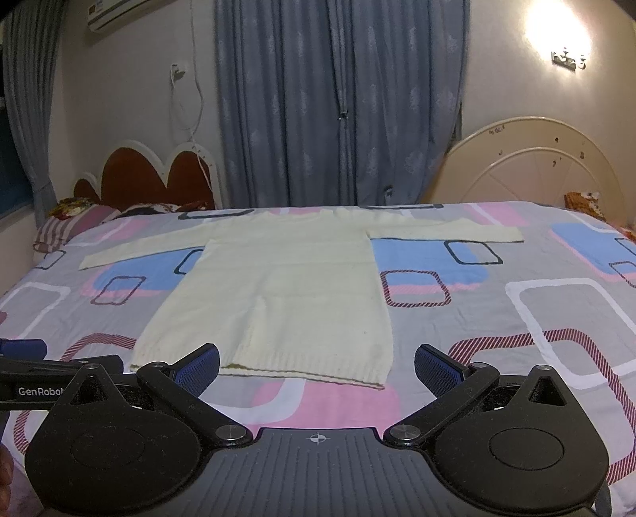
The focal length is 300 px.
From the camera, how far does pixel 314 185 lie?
5.151 feet

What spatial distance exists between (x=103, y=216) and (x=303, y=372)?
1716 millimetres

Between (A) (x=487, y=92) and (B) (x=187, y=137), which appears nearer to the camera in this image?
(A) (x=487, y=92)

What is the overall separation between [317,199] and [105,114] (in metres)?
1.608

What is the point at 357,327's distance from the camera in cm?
36.1

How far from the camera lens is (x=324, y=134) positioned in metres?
1.444

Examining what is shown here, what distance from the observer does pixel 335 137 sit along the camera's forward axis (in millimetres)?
1454

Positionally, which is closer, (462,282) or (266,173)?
(462,282)

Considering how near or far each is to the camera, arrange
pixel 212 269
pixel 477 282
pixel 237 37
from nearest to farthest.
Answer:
pixel 477 282 → pixel 212 269 → pixel 237 37

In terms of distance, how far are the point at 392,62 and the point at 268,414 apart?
1582 mm

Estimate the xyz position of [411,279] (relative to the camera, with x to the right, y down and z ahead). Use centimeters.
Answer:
(14.9, 0.7, 45.5)

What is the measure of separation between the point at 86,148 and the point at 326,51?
175.3 centimetres

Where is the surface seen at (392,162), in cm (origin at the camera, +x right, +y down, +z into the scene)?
(38.2, -58.2, 140.3)

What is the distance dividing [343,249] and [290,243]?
11.3 cm

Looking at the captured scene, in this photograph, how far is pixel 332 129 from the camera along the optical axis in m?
1.433

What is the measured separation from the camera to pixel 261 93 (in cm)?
130.6

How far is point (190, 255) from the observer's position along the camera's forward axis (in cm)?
58.5

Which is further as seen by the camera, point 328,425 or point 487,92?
point 487,92

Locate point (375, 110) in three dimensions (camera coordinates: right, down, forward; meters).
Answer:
(0.288, -0.841, 1.314)

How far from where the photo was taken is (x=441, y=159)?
1336 millimetres

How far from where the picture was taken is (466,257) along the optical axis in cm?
50.3

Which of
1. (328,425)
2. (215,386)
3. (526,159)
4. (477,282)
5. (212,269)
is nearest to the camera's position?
(328,425)

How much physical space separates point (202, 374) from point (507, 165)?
6.003ft
